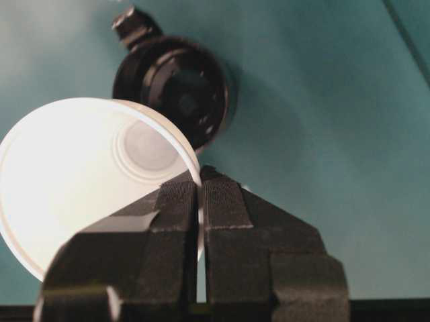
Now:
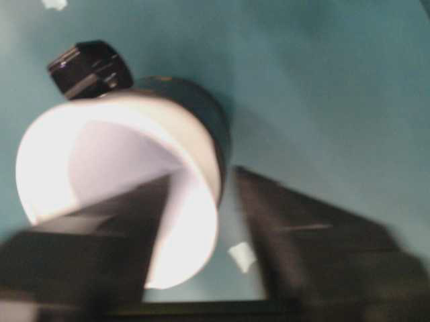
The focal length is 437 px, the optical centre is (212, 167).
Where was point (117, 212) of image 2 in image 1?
on the gripper
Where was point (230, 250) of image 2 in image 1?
hidden
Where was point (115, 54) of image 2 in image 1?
[157, 24]
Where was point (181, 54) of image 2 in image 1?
[204, 30]
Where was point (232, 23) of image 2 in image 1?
[241, 7]
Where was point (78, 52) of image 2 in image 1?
[132, 10]
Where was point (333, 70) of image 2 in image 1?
[316, 41]
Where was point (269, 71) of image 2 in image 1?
[268, 43]
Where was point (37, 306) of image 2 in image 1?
on the gripper
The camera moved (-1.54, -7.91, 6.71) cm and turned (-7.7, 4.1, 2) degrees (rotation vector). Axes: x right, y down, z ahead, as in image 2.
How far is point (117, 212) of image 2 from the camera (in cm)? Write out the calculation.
Same point in image 1: it moves with the camera, so can't triangulate
Estimated depth ≈ 10.8 cm
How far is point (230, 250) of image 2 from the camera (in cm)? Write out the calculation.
Same point in image 1: hidden, so can't triangulate
Estimated depth ≈ 26.6 cm
